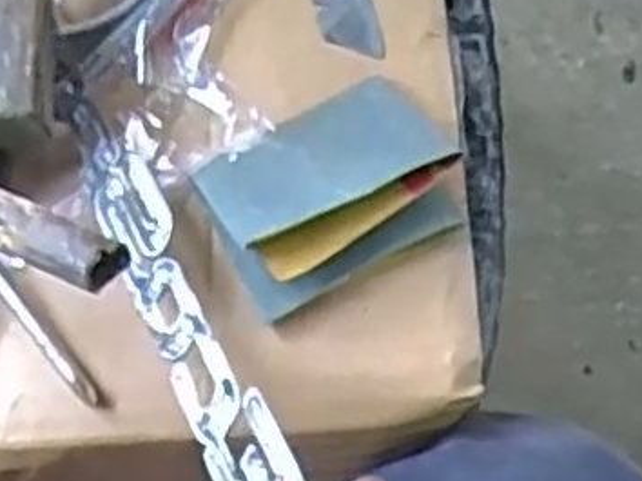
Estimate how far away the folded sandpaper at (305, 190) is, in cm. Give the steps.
Opposite edges: (228, 256), (454, 139)
Real size ≈ 7.7 cm
Apparent size = √((454 − 228)² + (256 − 139)²) = 254 px
Focal length ≈ 1180 px
Depth = focal length × real size ÷ apparent size = 1180 × 7.7 ÷ 254 = 35.8 cm
